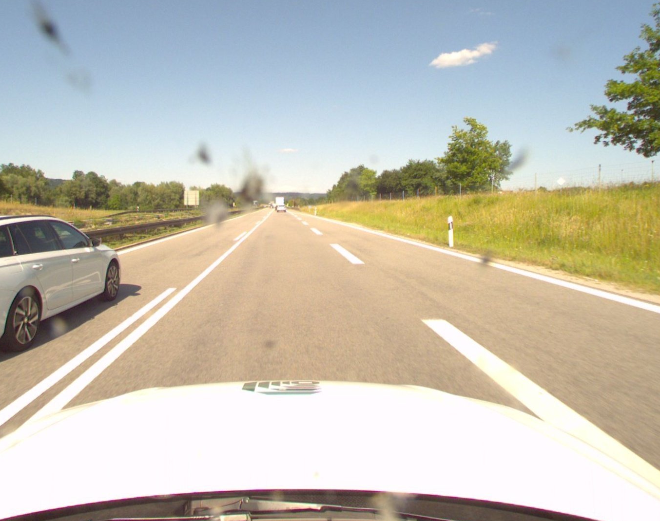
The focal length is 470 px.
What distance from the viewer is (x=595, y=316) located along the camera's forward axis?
6.80m

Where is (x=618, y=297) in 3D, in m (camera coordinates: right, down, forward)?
(4.60, 0.53, 8.46)

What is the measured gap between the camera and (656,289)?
895 cm

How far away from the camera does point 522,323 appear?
20.9ft

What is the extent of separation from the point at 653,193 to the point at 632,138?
5.50 meters

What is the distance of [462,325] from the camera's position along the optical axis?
6233 mm

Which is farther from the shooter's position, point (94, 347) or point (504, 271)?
point (504, 271)

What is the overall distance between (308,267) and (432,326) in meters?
5.68

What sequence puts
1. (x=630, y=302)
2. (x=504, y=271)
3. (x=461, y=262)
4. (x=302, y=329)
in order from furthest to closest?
(x=461, y=262) → (x=504, y=271) → (x=630, y=302) → (x=302, y=329)

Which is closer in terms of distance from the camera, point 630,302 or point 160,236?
point 630,302

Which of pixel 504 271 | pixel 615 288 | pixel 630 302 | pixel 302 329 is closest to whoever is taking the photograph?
pixel 302 329

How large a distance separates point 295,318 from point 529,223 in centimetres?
1585

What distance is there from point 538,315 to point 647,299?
2.61 meters

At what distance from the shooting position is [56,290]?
549 centimetres

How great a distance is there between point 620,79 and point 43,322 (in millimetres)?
25849

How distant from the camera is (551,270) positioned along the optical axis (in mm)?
11332

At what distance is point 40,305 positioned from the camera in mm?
5159

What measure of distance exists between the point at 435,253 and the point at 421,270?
3.90 metres

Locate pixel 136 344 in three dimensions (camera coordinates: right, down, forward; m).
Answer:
(-2.15, 0.91, 5.11)

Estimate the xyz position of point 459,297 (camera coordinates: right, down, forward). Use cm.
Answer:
(199, 53, 795)

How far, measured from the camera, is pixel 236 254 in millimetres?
14281

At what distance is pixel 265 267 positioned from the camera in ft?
37.8
